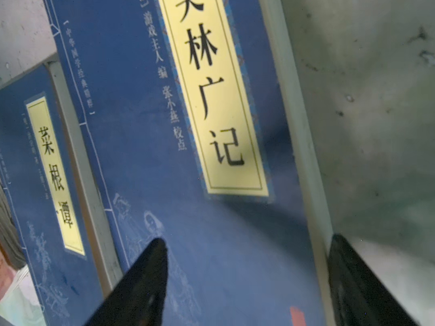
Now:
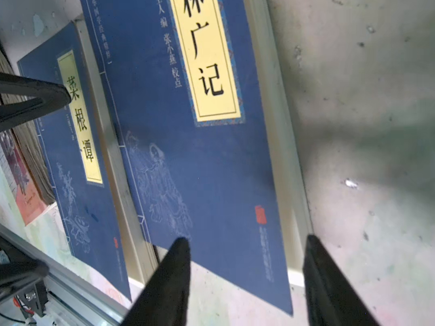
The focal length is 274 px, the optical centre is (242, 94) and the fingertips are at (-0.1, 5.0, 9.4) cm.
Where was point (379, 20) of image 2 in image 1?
[357, 89]
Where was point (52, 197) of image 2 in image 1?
[22, 260]
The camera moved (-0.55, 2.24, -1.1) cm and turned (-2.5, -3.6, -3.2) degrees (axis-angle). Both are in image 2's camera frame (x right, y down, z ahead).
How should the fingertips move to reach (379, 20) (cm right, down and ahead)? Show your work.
In image 1: (357, 89)
Lens distortion: small
Without the rotation = (357, 89) rotated by (2.5, 3.6, 3.2) degrees = (378, 84)
Parallax in y = 84 - 20 = 64 px
Pixels from centre = 84 - 94 = -10 px
Depth = (focal length * move down - pixels from centre * move ahead) / parallax = (274 * 2.24 - (-10) * (-1.1)) / 64 = (613.76 - 11) / 64 = 602.76 / 64 = 9.4 cm
Right of the camera = (x - centre x) * depth / focal length = (379 - 242) * 9.4 / 274 = 4.7 cm
Down from the camera = (y - centre y) * depth / focal length = (20 - 94) * 9.4 / 274 = -2.5 cm
From the fingertips = (right, down, depth) - fingertips = (4.7, -2.5, 9.4) - (-0.1, 5.0, 9.4) = (4.8, -7.5, 0.0) cm
Between the fingers? no
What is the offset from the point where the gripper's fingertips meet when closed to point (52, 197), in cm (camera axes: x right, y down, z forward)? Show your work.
In image 1: (22, 260)
Lens distortion: small, but non-square pixels can throw off triangulation
Depth ≈ 26.4 cm
Right of the camera ≈ -18.4 cm
Down from the camera ≈ 9.3 cm
From the fingertips = (right, down, depth) - fingertips = (-18.4, 9.3, 26.4) - (-0.1, 5.0, 9.4) = (-18.3, 4.3, 17.0) cm
Between the fingers? no
